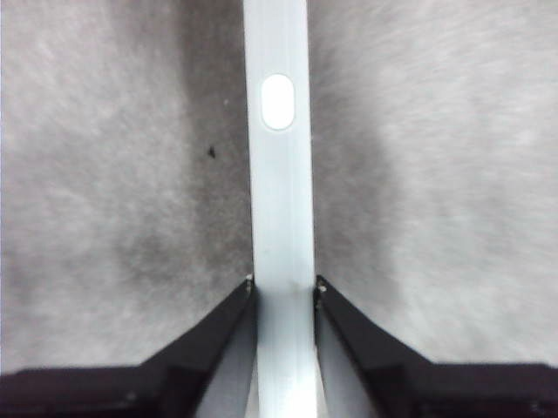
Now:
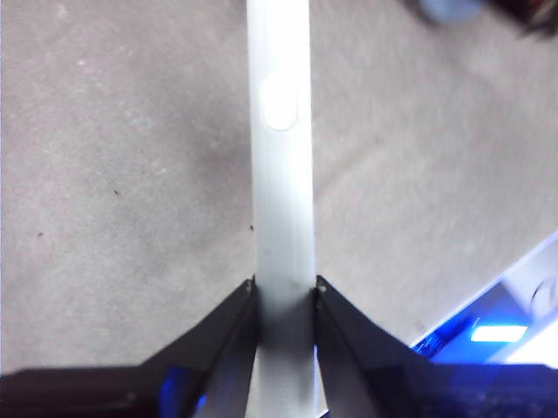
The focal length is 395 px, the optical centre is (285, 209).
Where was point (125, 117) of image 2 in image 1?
out of view
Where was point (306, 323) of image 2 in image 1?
moved
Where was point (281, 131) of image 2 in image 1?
moved
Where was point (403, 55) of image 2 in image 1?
out of view
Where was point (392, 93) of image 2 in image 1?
[546, 242]
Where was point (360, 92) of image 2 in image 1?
[475, 217]
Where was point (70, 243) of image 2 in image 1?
out of view
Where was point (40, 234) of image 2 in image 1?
out of view
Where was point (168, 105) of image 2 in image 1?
[5, 105]
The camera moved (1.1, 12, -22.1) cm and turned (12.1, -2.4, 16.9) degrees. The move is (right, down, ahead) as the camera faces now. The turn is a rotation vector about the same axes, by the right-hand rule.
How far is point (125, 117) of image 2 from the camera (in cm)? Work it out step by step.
Match in image 1: out of view, so can't triangulate
Estimated depth: about 36.9 cm
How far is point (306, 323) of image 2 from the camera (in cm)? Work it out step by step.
Match in image 1: it moved, so can't triangulate
Estimated depth: about 11.5 cm
